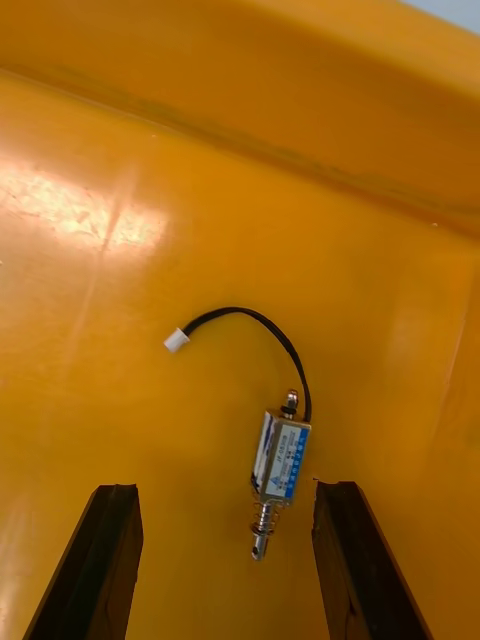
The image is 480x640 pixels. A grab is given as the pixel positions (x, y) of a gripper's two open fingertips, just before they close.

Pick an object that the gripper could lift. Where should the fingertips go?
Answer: [[225, 456], [314, 476]]

